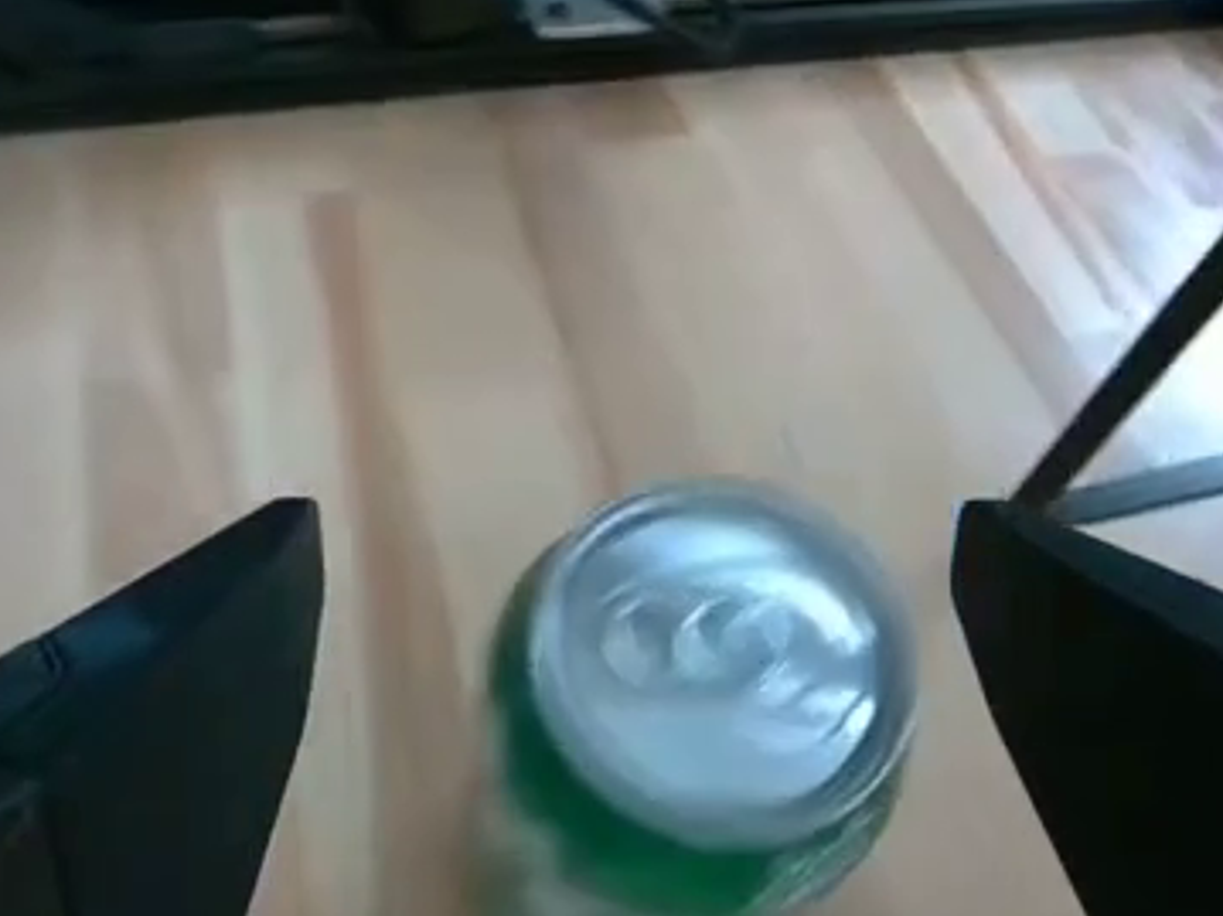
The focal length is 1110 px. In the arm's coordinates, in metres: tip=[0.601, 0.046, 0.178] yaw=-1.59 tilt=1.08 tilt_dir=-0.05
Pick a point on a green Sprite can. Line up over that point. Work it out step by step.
Green Sprite can: at (700, 689)
Going straight down, the gripper lands at: (617, 751)
Gap right in the image: about 0.012 m
Gap up in the image: about 0.009 m
Image right, in the arm's axes = (cos(yaw), sin(yaw)) = (cos(-1.59), sin(-1.59)) = (-0.019, -1.000)
Image up, in the arm's axes = (-sin(yaw), cos(yaw)) = (1.000, -0.019)
Move = gap right * image right + gap up * image up = 0.012 * (-0.019, -1.000) + 0.009 * (1.000, -0.019) = (0.009, -0.012) m
New position = tip + move = (0.601, 0.046) + (0.009, -0.012) = (0.610, 0.034) m
Length of the move = sqrt(0.009^2 + (-0.012)^2) = 0.015 m
Lined up already (within 0.02 m)? 0.015 < 0.02, so yes
